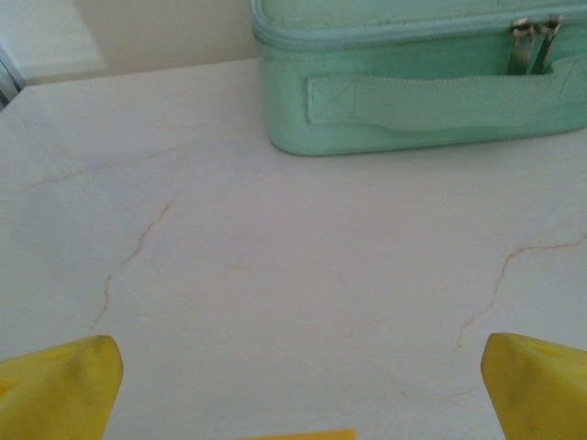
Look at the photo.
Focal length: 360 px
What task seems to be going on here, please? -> A gripper with yellow fingers is held over the tabletop, perhaps to handle something there, though the exact task isn't clear.
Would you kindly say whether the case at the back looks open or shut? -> The case looks zipped shut.
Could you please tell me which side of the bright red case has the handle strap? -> The case with the handle strap is actually pale green rather than red, and the strap is on the side facing the camera.
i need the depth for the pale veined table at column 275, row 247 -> Maybe 21.1 centimeters.
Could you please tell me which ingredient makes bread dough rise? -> Usually yeast.
